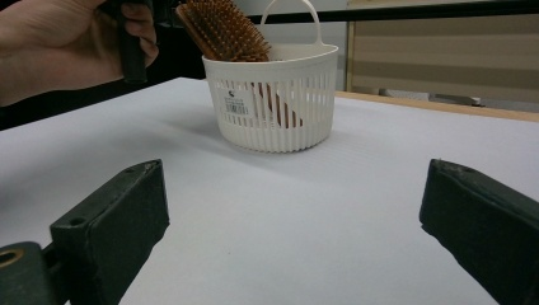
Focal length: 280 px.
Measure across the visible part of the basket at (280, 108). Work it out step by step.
Actual size ≈ 15.3 cm
Edges: (218, 123), (336, 55)
Size in the image = √((336 − 218)² + (123 − 55)²) = 136 px
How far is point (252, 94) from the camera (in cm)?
27.5
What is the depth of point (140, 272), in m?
0.182
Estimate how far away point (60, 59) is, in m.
0.273
